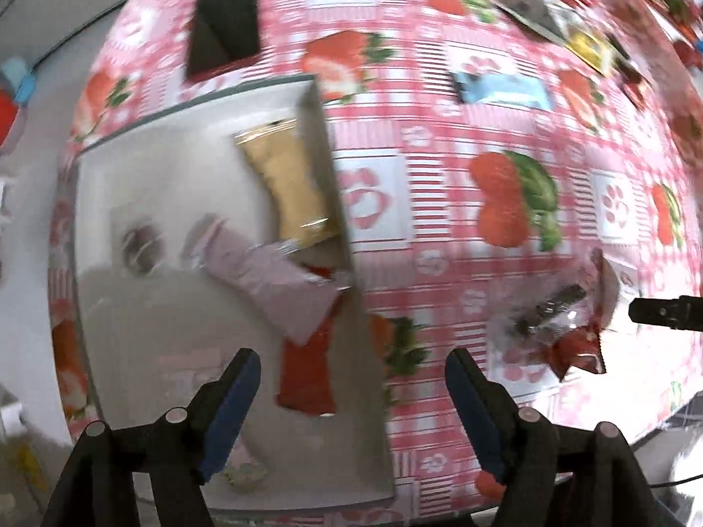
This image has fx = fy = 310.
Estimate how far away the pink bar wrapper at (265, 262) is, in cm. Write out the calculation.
Real size ≈ 4.0 cm
Edge pixels: (245, 298), (277, 243)
Size in pixels = sqrt((277 - 245)^2 + (298 - 243)^2) = 64 px
Depth = focal length * real size / size in pixels = 310 * 4.0 / 64 = 19.4 cm
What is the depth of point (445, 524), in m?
0.184
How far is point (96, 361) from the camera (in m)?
0.163
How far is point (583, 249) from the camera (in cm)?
20.4
